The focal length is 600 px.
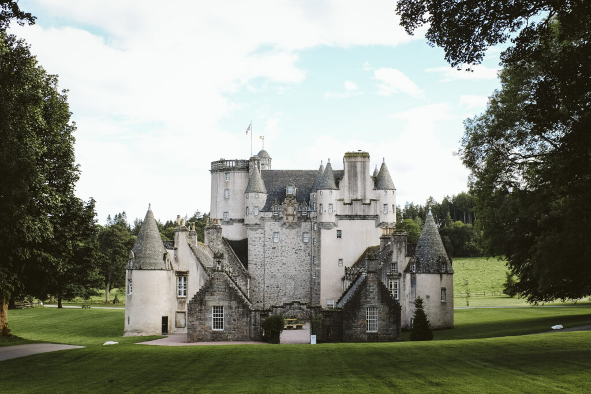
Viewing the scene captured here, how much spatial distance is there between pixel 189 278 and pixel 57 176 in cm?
1750

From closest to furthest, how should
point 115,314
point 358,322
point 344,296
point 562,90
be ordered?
1. point 562,90
2. point 358,322
3. point 344,296
4. point 115,314

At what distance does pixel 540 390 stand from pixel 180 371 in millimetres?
13015

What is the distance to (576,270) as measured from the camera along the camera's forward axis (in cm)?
3419

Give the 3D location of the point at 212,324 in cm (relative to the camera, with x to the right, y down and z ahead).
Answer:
(-552, 845, 3997)

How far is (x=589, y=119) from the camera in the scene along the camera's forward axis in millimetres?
19984

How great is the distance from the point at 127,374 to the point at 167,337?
75.0 ft

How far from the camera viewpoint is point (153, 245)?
48250mm

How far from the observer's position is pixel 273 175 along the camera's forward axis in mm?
71062

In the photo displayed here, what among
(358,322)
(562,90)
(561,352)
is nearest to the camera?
(562,90)

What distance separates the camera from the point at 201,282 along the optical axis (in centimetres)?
4950

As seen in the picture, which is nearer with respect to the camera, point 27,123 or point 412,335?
point 27,123

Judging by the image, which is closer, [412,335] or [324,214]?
[412,335]

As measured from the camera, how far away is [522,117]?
3316 centimetres

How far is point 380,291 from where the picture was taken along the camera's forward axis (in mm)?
38656

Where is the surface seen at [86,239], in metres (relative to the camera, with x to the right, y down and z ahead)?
(-13.18, 2.65, 38.00)

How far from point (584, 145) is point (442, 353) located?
36.9ft

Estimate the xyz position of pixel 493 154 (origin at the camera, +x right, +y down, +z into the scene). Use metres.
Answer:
(11.48, -2.44, 34.94)

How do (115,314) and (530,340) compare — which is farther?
(115,314)

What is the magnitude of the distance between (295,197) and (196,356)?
41.2 metres

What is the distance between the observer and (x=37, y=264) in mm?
34688

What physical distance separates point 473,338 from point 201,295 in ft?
58.6

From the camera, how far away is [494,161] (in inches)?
1363
